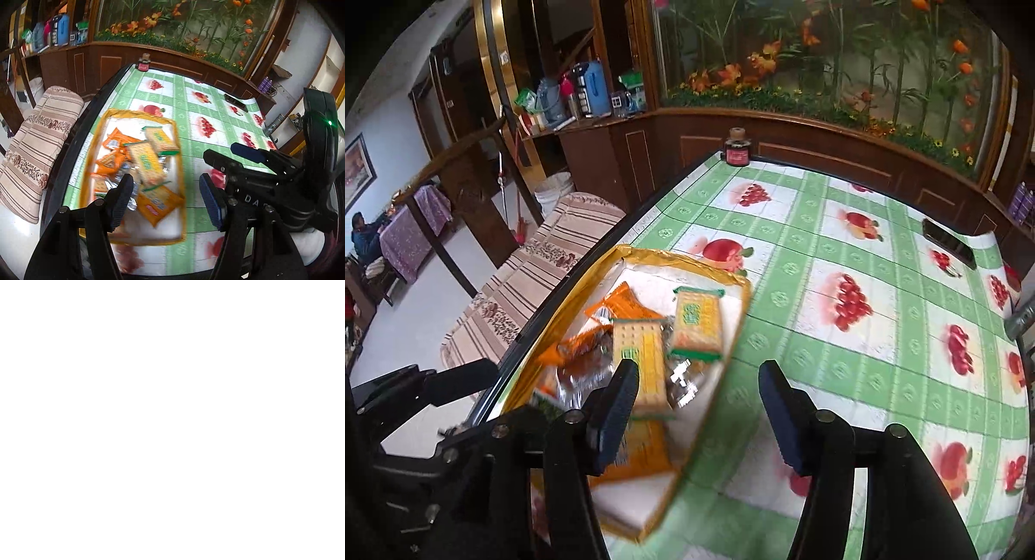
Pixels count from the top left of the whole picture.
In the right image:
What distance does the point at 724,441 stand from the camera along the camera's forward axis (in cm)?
22.1

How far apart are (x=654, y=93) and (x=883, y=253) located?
1298mm

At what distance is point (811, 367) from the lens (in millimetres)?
258

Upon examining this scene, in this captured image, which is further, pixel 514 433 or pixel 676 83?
pixel 676 83

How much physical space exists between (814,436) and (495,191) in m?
3.682

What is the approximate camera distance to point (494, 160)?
220.7 cm

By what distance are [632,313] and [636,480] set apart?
0.171m

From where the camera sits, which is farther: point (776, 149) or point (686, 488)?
point (776, 149)

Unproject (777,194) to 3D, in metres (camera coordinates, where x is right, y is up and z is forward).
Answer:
(0.156, 0.196, 0.469)

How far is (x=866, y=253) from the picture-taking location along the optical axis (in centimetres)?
35.9

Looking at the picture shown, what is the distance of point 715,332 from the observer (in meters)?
0.253

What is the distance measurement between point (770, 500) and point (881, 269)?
1.148 ft

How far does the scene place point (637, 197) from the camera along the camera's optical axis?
4.907 ft

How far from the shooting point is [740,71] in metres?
0.865

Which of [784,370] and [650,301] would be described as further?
[650,301]

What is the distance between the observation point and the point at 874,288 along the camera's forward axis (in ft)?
1.034

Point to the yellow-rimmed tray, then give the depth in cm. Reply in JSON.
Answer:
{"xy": [621, 259], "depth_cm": 34.0}

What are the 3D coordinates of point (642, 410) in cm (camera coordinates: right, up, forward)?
(-4.6, -9.8, 20.9)
